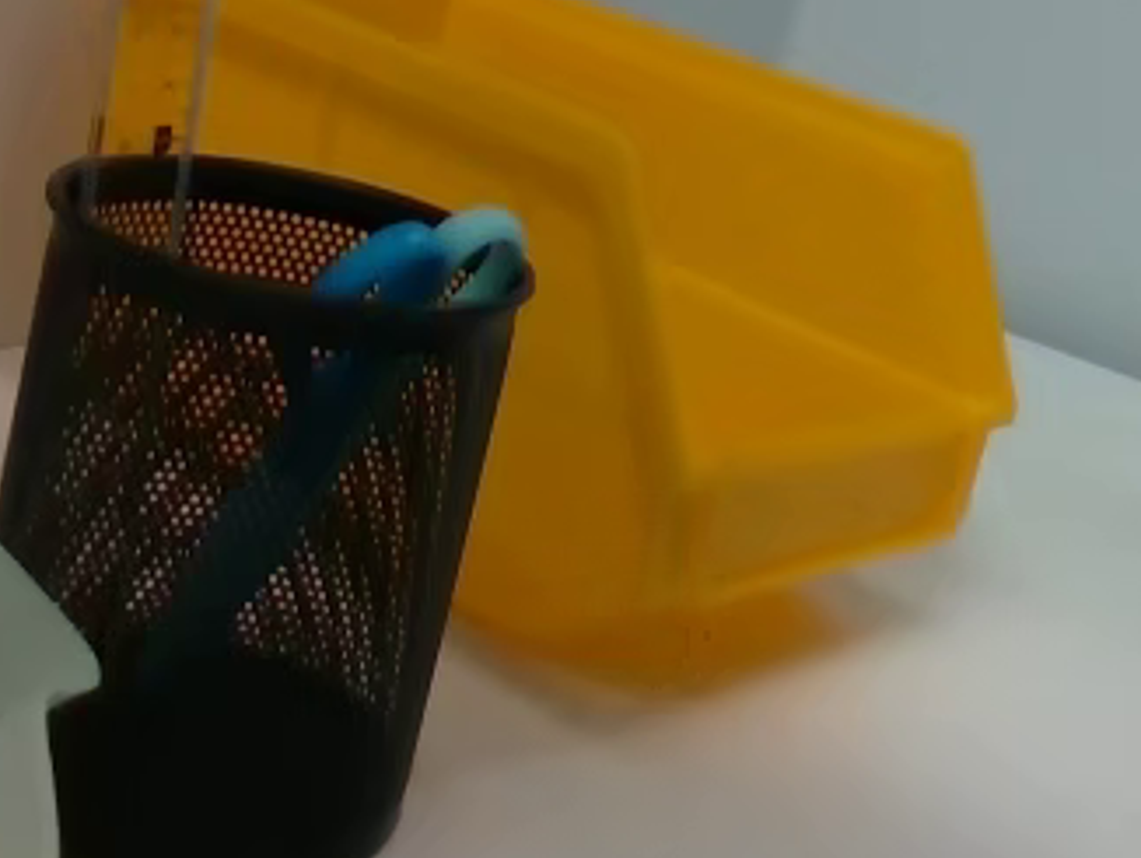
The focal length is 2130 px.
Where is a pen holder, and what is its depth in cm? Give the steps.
Position in the image: (246, 457)
Edges: (1, 494), (456, 571)
Apparent size = sqrt((456 - 1)^2 + (571 - 494)^2) = 461 px
Real size ≈ 7.6 cm
Depth = focal length * real size / apparent size = 2130 * 7.6 / 461 = 35.1 cm
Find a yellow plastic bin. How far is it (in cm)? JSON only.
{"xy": [757, 393], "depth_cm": 56.4}
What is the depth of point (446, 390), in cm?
34.5
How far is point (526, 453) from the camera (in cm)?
45.6
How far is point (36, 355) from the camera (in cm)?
35.1
